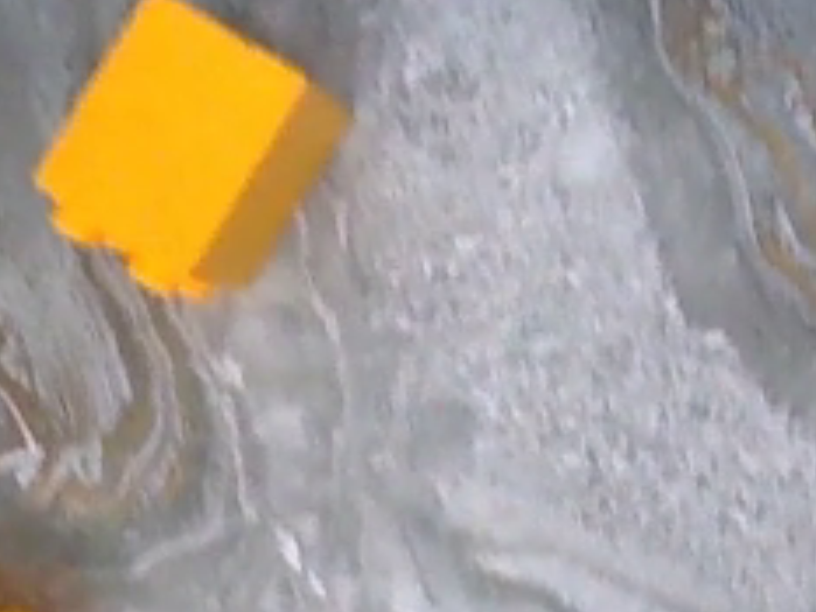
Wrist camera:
Ignoring the half of the frame that the orange-yellow cube @ (190, 141) is missing from, which half remains to look at, left or right?
left

To push the orange-yellow cube @ (190, 141) off the farther of the photo's left and right edges, which side of it do I poke, right or left?
left

